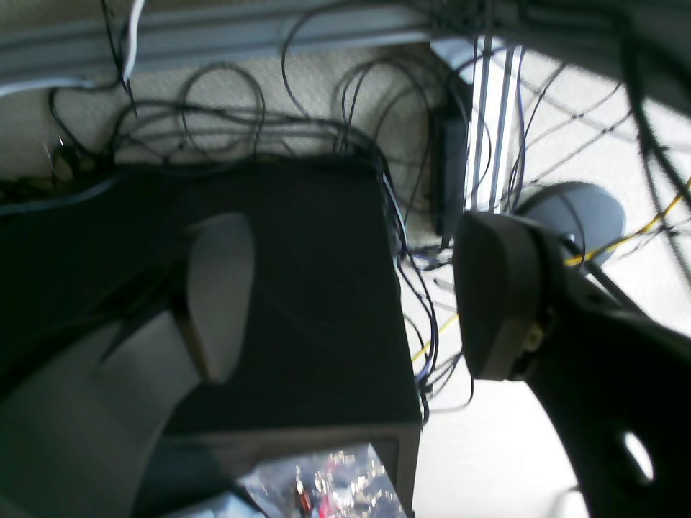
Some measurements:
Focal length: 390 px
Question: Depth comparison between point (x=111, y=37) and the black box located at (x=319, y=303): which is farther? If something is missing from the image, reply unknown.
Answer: point (x=111, y=37)

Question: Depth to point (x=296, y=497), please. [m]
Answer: around 0.278 metres

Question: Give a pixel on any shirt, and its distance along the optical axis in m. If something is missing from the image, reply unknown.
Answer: unknown

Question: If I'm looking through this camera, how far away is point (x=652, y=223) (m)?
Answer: around 0.652 metres

